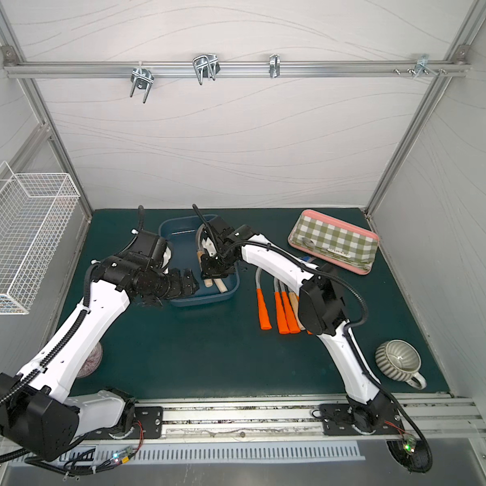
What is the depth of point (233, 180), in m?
1.154
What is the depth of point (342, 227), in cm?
118.4
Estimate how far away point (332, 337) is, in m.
0.613
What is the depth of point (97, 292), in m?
0.499
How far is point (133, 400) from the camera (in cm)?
68.8
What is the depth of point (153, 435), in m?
0.732
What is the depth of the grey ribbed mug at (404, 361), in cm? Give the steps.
Edge pixels: (396, 379), (411, 343)
Physical size ≈ 10.8 cm
Size in pixels = √((411 - 396)² + (379 - 343)²) = 39 px
Focal length ≈ 300 px
Distance = focal length · physical size / size in pixels = 300 · 10.8 / 39 = 83.1 cm
